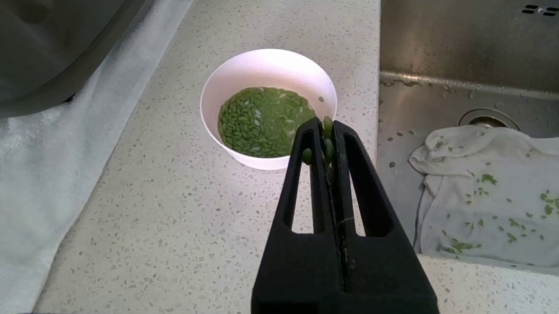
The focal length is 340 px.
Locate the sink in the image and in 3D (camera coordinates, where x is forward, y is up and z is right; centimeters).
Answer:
(484,34), at (52.1, 19.4, 32.3)

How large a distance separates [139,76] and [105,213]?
0.149 metres

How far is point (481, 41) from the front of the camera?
53.2 cm

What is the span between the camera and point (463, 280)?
10.54 inches

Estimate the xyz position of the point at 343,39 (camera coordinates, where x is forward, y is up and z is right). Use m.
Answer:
(0.391, 0.136, 0.074)

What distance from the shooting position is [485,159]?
1.724 feet

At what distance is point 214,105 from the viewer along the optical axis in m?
0.319

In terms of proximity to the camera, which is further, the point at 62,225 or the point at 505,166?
the point at 505,166

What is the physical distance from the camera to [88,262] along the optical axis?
11.09 inches

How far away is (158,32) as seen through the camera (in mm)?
390

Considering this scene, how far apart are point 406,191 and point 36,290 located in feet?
1.499

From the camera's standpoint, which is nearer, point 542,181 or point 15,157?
point 15,157

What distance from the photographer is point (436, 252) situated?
0.470 metres

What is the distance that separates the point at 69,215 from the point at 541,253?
1.905 feet

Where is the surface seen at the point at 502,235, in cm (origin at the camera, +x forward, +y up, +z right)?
(47.9, -11.2, 31.8)

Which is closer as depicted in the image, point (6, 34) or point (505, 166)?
point (6, 34)

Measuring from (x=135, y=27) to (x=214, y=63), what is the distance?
0.099m

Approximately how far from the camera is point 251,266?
0.279 metres
